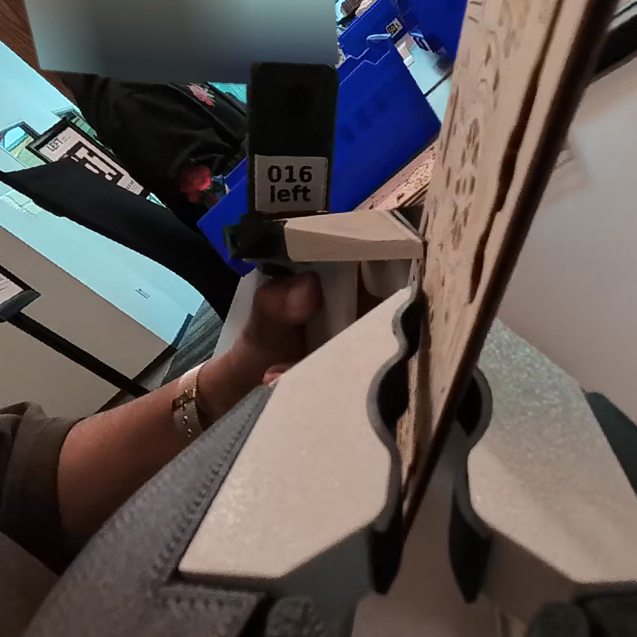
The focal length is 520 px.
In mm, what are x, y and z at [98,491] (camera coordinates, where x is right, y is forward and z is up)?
(-144, 401, -122)

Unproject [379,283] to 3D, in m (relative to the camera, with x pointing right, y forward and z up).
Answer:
(0.030, 0.231, 0.015)

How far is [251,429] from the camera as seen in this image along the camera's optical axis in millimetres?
89

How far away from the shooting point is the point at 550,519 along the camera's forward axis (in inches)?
2.55

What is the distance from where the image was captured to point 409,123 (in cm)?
55.2

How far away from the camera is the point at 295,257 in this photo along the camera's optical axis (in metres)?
0.195

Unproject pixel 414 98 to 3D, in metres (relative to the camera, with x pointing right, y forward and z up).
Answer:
(0.106, 0.540, 0.229)

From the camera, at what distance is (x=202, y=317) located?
4746 mm

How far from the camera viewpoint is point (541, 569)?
59 millimetres

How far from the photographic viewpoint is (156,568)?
7.0cm

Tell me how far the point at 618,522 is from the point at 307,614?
0.137 feet

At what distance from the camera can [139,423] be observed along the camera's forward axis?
1.257 ft

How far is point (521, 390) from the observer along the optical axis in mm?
88
